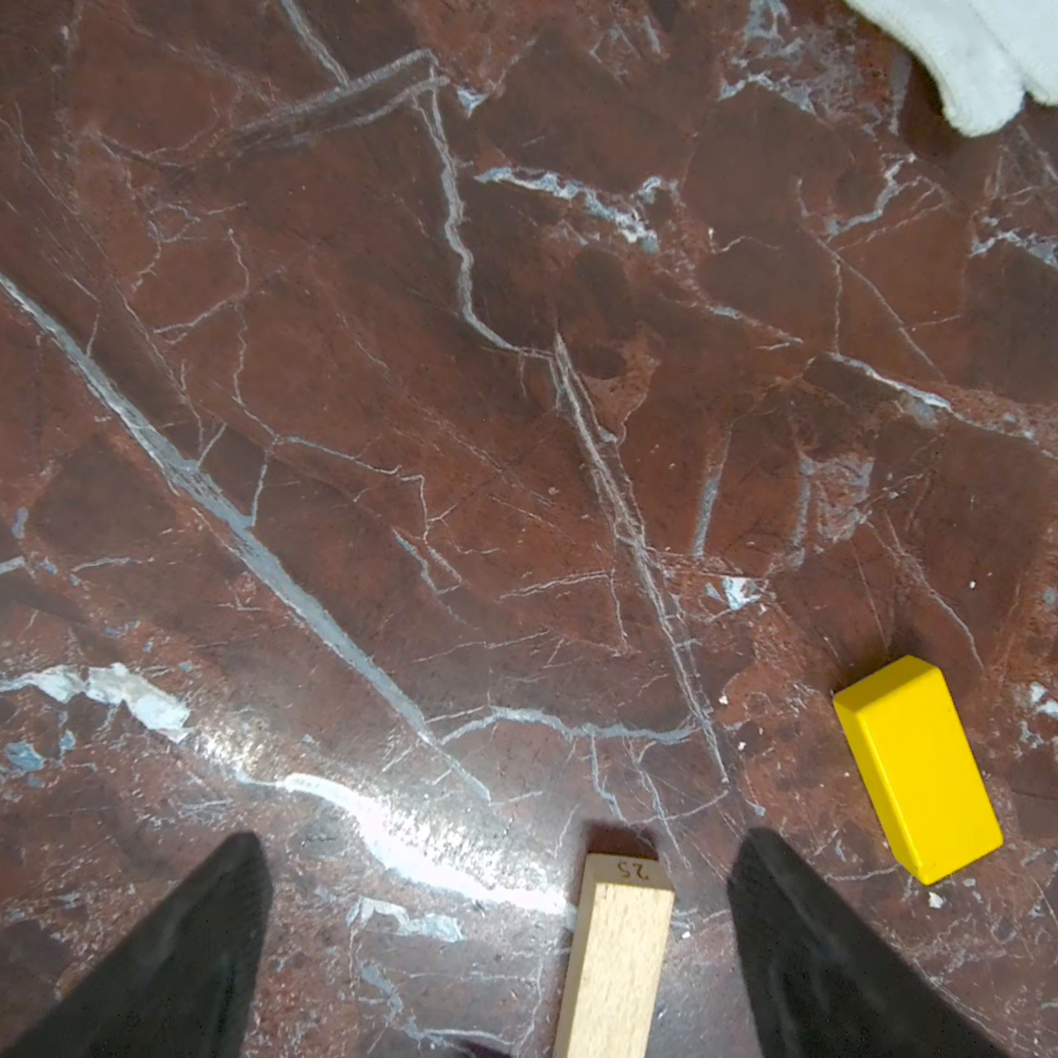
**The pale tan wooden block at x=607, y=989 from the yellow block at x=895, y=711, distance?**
Approximately 11.8 centimetres.

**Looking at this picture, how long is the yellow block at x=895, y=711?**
Approximately 6.2 centimetres.

